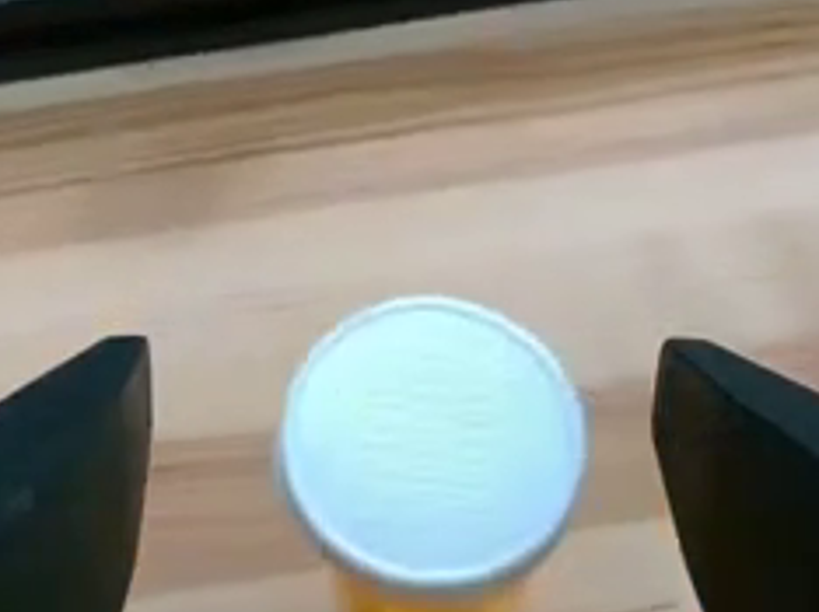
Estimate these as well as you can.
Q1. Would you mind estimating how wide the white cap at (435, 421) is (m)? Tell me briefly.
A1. The span of the white cap at (435, 421) from edge to edge is 0.026 meters.

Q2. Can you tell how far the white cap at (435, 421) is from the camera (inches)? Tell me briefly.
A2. In this image, the depth of the white cap at (435, 421) is roughly 3.9 inches.

